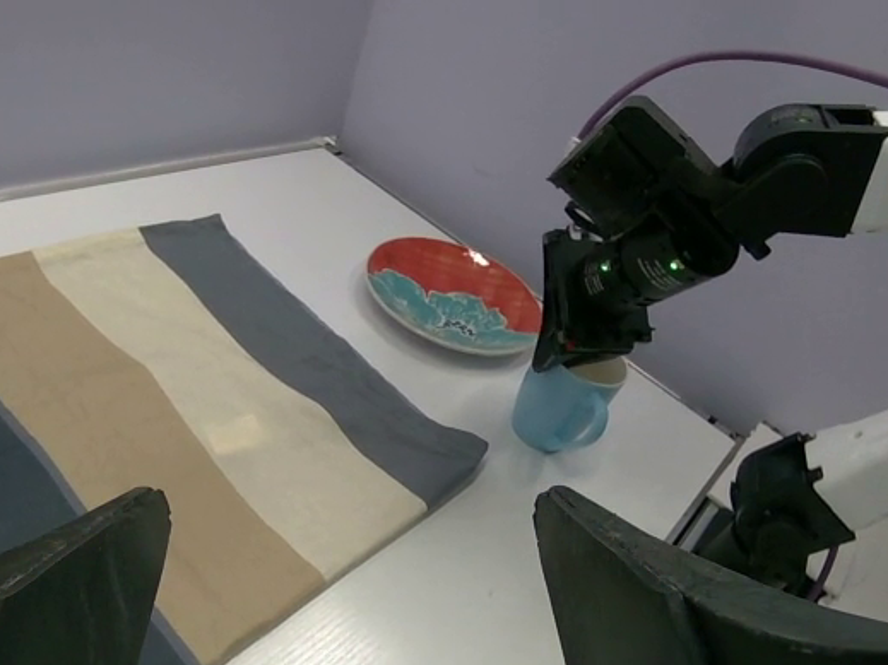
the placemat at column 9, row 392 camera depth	50.1 cm
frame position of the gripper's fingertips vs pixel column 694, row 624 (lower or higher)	Higher
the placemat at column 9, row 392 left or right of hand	Left
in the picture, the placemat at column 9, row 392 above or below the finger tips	Above
